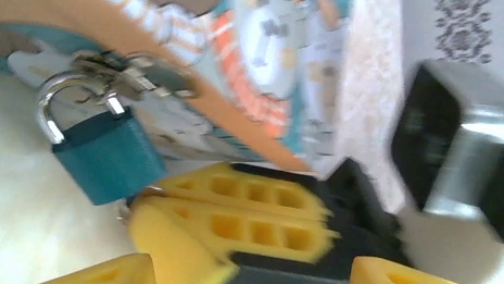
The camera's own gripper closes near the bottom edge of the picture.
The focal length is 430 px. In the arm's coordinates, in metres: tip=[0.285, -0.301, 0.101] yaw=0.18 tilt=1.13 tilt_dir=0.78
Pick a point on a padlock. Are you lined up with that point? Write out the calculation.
Padlock: at (106, 153)
Going straight down, the gripper lands at: (21, 238)
Gap right in the picture: about -0.001 m
Gap up in the picture: about 0.027 m
Picture right, in the arm's axes = (cos(yaw), sin(yaw)) = (cos(0.18), sin(0.18)) = (0.984, 0.179)
Picture up, in the arm's axes = (-sin(yaw), cos(yaw)) = (-0.179, 0.984)
Move = gap right * picture right + gap up * picture up = -0.001 * (0.984, 0.179) + 0.027 * (-0.179, 0.984) = (-0.006, 0.026) m
Target = tip + move = (0.285, -0.301) + (-0.006, 0.026) = (0.279, -0.275) m
Length of the move = sqrt((-0.006)^2 + 0.026^2) = 0.027 m
Lined up (within 0.02 m)? 0.027 >= 0.02, so no
